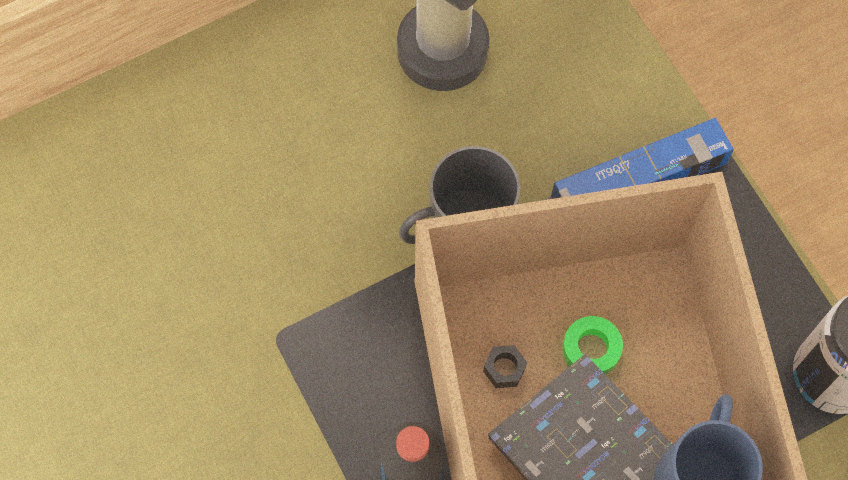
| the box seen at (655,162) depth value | 1.57 m |
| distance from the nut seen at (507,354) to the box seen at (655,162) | 0.26 m |
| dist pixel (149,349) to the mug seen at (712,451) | 0.58 m |
